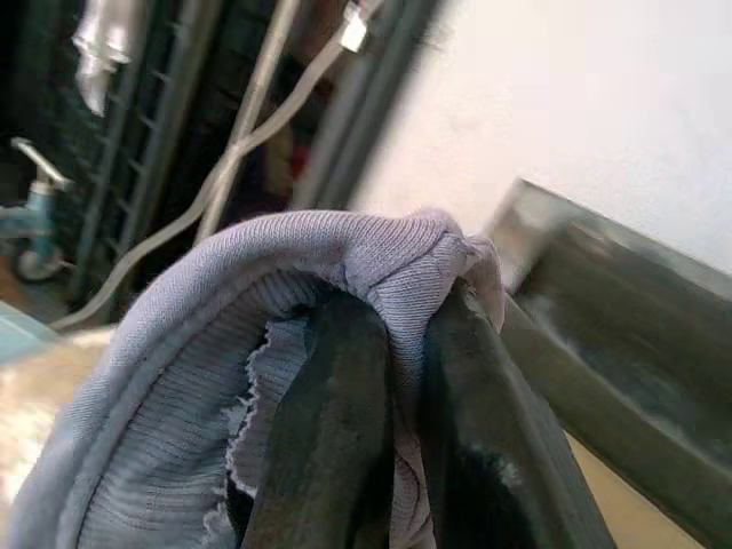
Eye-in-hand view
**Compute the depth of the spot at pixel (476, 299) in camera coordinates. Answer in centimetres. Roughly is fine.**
About 8 cm from the camera.

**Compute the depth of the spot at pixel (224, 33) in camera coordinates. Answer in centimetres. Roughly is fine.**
About 101 cm from the camera.

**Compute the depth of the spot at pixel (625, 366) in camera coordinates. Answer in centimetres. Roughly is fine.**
About 31 cm from the camera.

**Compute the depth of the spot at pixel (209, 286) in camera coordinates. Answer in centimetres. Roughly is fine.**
About 8 cm from the camera.

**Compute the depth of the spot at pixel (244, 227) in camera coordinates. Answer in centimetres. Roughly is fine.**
About 8 cm from the camera.

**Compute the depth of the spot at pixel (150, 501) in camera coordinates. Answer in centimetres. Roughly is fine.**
About 9 cm from the camera.

